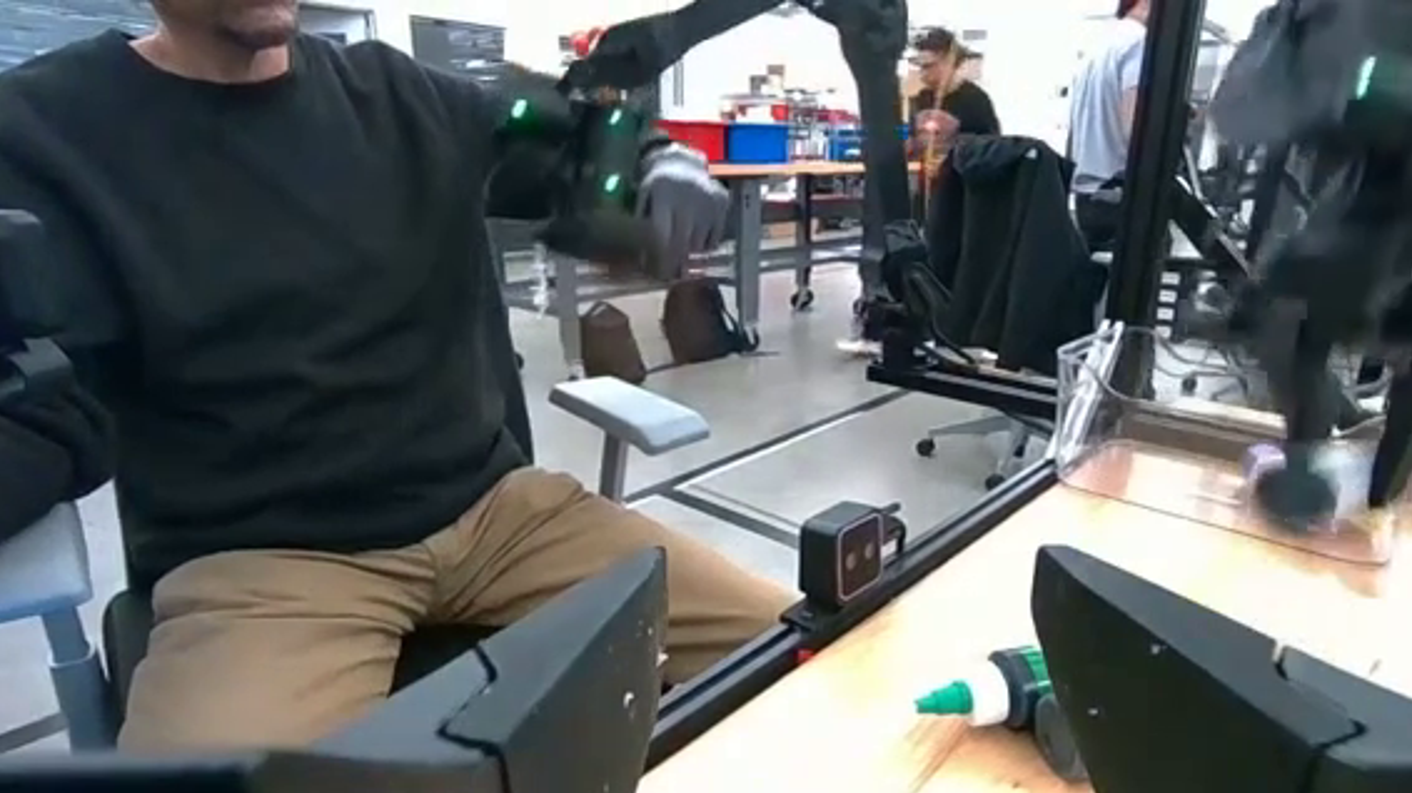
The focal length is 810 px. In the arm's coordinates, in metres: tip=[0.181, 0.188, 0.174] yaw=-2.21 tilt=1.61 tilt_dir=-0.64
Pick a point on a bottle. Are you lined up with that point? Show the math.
Bottle: at (1001, 687)
Where the gripper would land if it went straight down: below the image
Gap right in the image ≈ 0.085 m
Gap up in the image ≈ 0.203 m
Image right, in the arm's axes = (cos(yaw), sin(yaw)) = (cos(-2.21), sin(-2.21)) = (-0.597, -0.803)
Image up, in the arm's axes = (-sin(yaw), cos(yaw)) = (0.803, -0.597)
Move = gap right * image right + gap up * image up = 0.085 * (-0.597, -0.803) + 0.203 * (0.803, -0.597) = (0.112, -0.189) m
New position = tip + move = (0.181, 0.188) + (0.112, -0.189) = (0.293, -0.001) m
Length of the move = sqrt(0.112^2 + (-0.189)^2) = 0.220 m
Lined up (within 0.02 m)? 0.220 >= 0.02, so no
